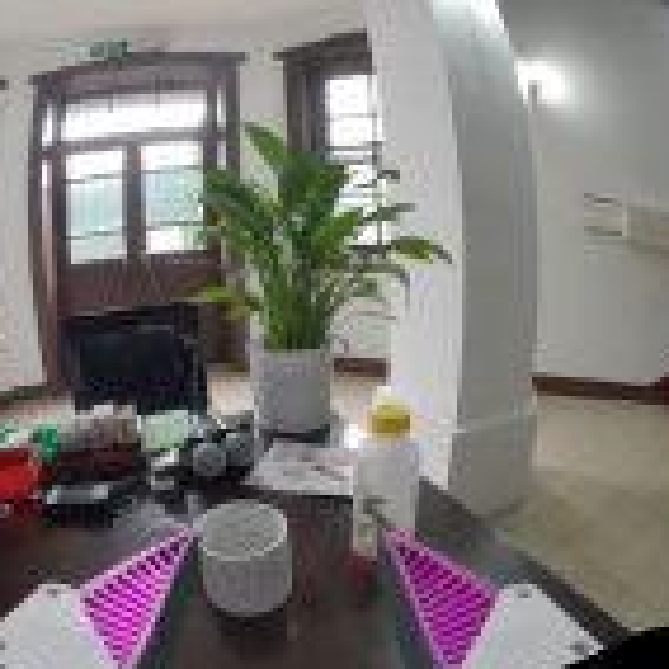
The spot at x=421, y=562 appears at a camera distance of 12 centimetres.
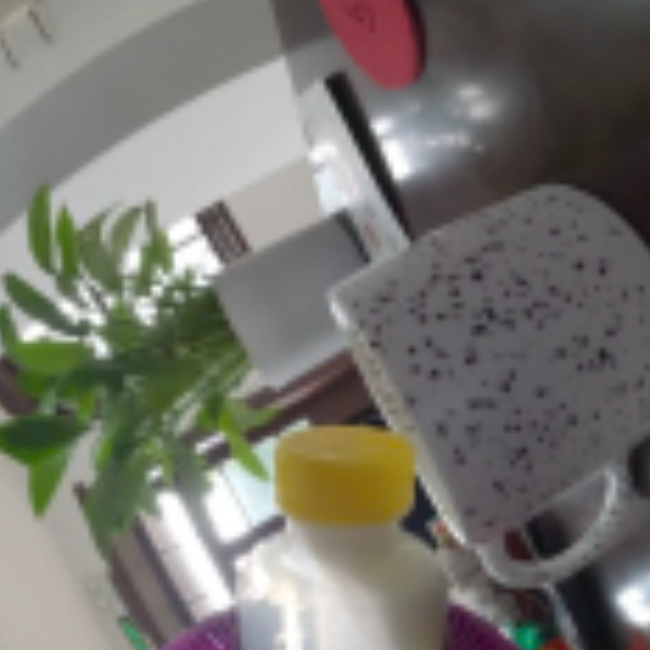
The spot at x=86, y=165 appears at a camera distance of 103 centimetres.
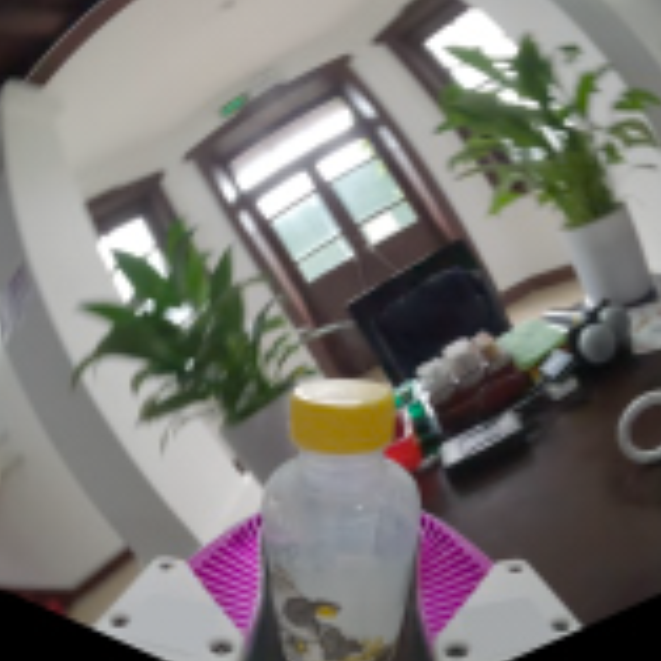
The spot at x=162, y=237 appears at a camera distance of 354 centimetres.
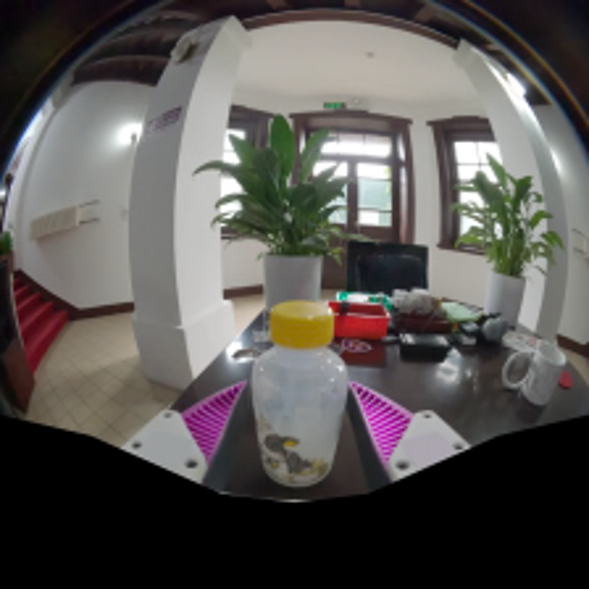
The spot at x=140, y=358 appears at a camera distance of 129 centimetres.
